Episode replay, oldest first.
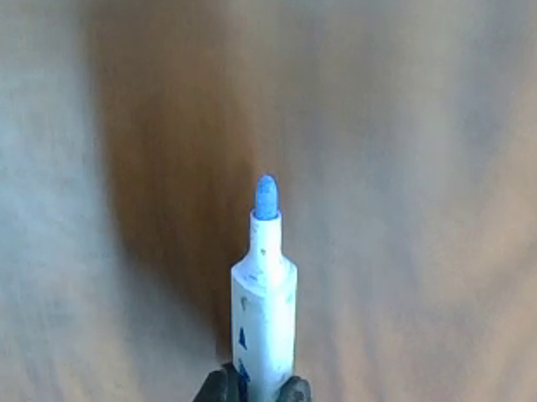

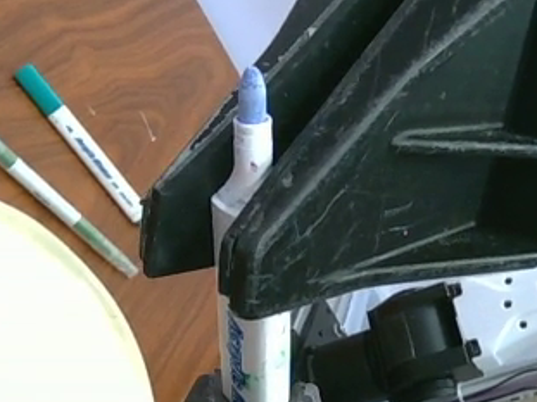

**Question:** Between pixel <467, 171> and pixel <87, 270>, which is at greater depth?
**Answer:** Pixel <87, 270>.

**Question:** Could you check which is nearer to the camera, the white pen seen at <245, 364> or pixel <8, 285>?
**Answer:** The white pen seen at <245, 364>.

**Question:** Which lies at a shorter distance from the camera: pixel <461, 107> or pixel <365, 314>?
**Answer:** Pixel <461, 107>.

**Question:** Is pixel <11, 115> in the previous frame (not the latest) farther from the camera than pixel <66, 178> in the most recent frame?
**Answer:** No.

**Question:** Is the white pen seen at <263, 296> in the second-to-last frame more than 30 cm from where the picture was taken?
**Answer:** No.

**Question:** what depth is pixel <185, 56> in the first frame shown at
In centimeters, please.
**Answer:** 12.3 cm.

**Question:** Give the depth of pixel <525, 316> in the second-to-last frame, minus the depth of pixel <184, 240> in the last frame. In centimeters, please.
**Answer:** 5.6 cm.

